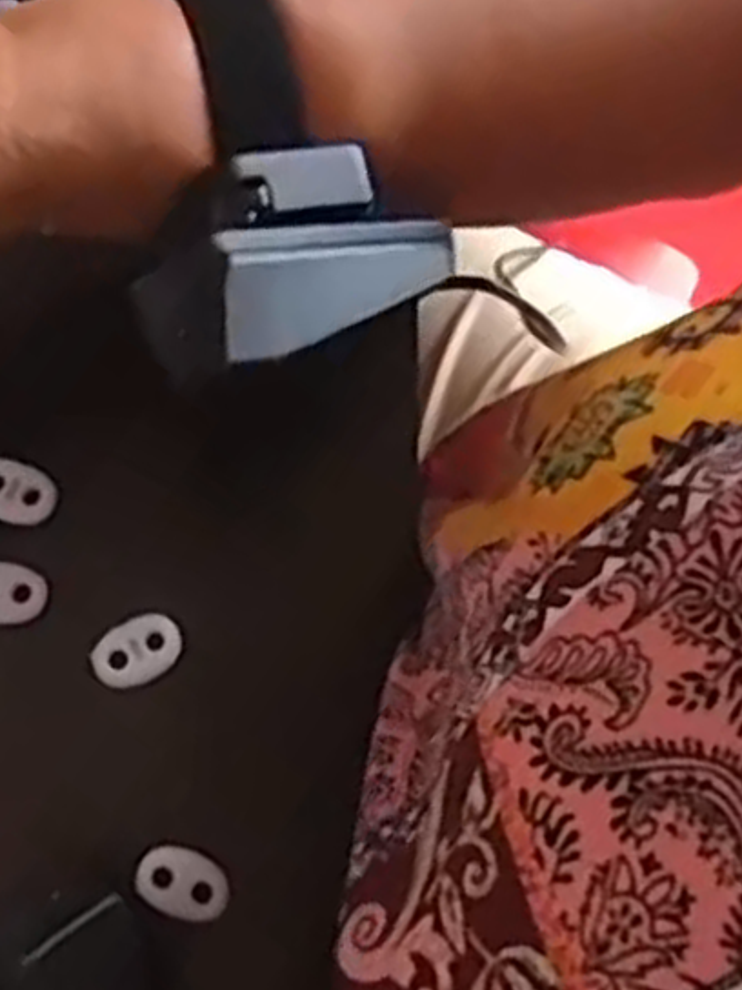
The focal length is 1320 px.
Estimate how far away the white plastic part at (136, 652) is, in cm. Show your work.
Opposite edges: (91, 652), (182, 652)
Real span ≈ 2.3 cm
Apparent span = 182 - 91 = 91 px
Distance from the camera = focal length · real span / apparent span = 1320 · 2.3 / 91 = 33.4 cm
